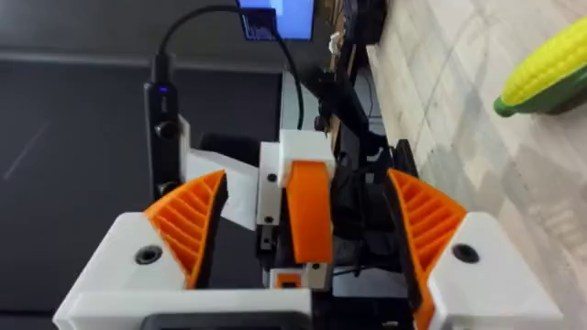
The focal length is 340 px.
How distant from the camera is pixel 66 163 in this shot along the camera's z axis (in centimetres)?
281.8

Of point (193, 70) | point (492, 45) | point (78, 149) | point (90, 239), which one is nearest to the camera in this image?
point (492, 45)

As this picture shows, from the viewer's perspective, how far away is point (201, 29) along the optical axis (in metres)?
3.49

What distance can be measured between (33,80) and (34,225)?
1.85 metres

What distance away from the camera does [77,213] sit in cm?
252.4

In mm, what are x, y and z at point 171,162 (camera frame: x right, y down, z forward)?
(-124, 3, 331)

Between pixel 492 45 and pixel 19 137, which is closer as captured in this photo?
pixel 492 45

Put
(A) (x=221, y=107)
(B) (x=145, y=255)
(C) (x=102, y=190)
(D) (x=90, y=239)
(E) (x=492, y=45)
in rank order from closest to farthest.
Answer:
(B) (x=145, y=255)
(E) (x=492, y=45)
(D) (x=90, y=239)
(C) (x=102, y=190)
(A) (x=221, y=107)

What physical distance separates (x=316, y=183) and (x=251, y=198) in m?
0.12

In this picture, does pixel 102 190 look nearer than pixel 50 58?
Yes

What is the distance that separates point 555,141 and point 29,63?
4.70m

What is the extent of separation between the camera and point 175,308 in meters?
0.11

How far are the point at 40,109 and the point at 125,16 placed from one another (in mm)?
1209

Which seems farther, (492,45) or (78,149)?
(78,149)

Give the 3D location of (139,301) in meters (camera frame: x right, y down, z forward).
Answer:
(-0.053, 0.048, 0.114)

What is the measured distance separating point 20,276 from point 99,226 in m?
0.53

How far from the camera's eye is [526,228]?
238 mm

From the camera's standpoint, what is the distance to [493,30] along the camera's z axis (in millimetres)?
286

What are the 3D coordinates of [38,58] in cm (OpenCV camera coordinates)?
(-283.7, -111.3, 366.8)

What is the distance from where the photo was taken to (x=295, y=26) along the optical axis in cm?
188.5

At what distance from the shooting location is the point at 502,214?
265 millimetres

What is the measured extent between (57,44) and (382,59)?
4.12 meters

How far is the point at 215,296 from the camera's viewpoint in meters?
0.11
